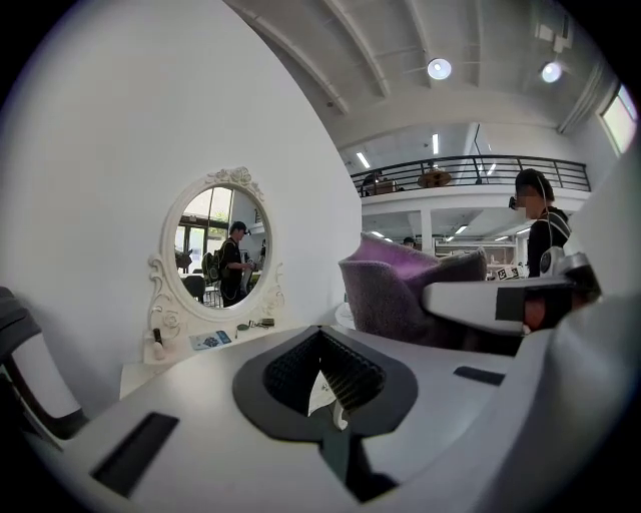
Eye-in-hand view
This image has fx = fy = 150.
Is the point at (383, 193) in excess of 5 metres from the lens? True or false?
false
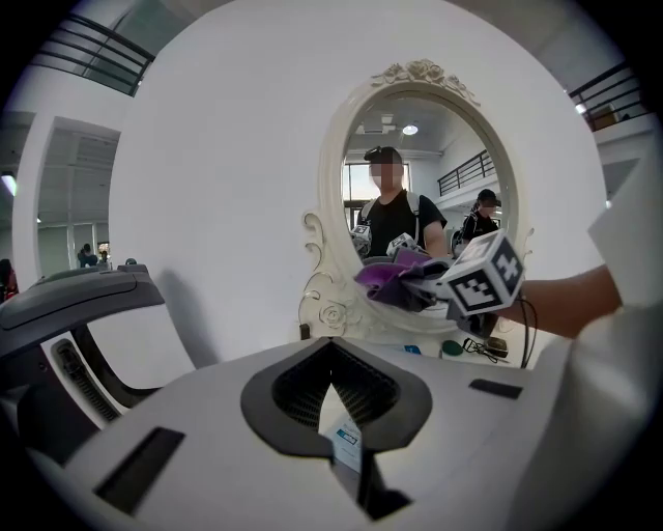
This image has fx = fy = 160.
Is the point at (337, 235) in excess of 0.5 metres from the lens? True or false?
false
